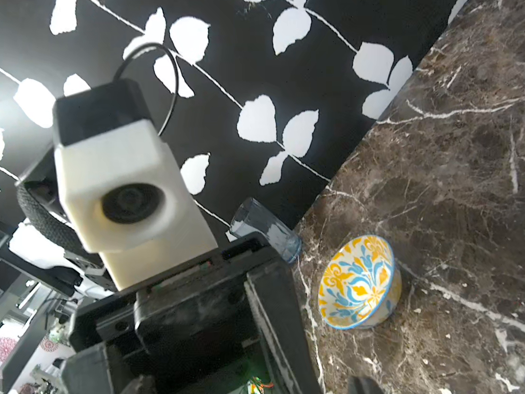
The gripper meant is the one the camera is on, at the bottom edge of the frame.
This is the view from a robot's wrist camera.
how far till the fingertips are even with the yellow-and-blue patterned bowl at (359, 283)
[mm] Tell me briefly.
Still 279mm.
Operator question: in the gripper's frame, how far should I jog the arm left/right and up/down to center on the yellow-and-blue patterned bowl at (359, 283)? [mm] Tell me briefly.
Move 149mm to the right and 188mm down.
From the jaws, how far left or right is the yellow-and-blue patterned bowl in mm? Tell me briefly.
Around 149mm to the right.
